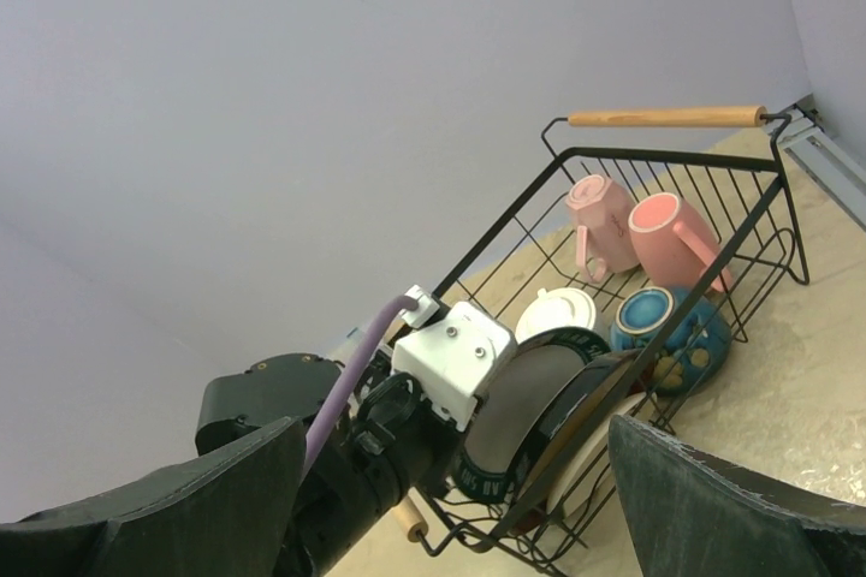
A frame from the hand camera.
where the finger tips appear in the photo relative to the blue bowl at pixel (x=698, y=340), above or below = below
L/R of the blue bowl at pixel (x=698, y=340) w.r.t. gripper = right
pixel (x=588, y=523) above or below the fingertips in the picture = below
